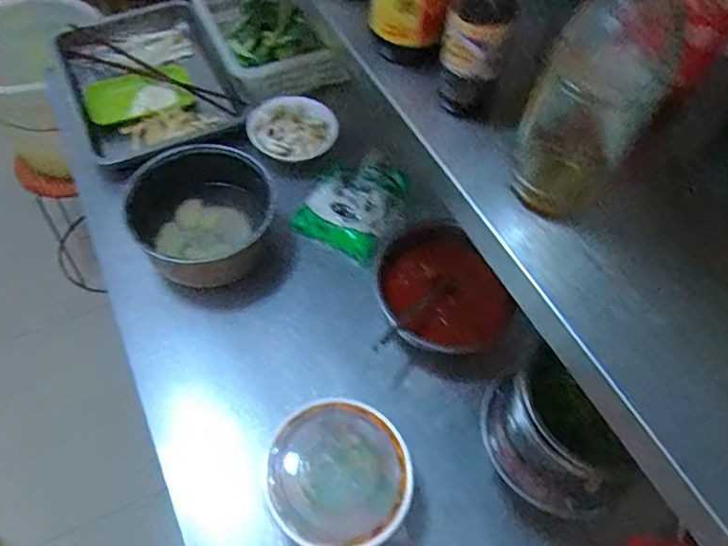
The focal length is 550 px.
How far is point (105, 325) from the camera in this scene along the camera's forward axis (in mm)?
1574

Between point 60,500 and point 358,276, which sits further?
point 60,500

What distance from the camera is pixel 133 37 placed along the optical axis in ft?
3.220

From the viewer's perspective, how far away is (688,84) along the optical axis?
0.430 meters

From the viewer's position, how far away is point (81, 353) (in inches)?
61.74

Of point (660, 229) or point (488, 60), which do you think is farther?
point (660, 229)

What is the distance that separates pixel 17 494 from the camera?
1489 mm

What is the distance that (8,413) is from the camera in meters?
1.494

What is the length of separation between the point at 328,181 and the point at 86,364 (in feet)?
3.608

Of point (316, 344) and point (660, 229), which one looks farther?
point (316, 344)

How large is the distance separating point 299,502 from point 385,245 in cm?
40.0

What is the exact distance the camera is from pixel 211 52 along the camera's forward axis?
1051 mm

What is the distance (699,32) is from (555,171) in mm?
135

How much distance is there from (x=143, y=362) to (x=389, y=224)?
40.7 centimetres

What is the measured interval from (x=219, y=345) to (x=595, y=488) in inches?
19.19

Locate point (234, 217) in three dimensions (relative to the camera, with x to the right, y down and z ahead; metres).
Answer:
(-0.193, -0.083, 0.811)

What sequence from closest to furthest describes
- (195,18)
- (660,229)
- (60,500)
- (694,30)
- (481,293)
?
(694,30) < (660,229) < (481,293) < (195,18) < (60,500)

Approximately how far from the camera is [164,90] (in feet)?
3.114

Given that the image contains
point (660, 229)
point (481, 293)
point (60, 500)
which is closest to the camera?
point (660, 229)

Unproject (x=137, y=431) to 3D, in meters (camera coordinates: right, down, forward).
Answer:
(-0.675, 0.474, 1.602)

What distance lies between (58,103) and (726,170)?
3.552 ft

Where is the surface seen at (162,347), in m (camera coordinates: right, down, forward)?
(-0.278, 0.103, 0.742)

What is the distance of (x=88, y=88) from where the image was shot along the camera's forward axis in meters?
0.995
